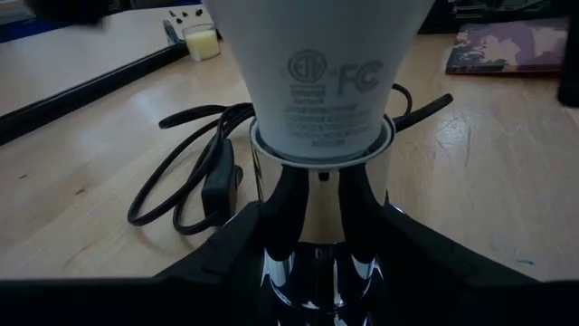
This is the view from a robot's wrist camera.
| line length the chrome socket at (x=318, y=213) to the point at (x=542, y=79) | 28.8 centimeters |
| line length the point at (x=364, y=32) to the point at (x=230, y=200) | 11.5 centimeters |
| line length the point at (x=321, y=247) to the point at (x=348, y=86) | 4.9 centimeters |
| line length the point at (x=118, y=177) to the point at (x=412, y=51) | 34.6 centimeters |
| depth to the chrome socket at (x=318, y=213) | 8.2 centimeters |
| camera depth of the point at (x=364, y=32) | 5.2 centimeters |
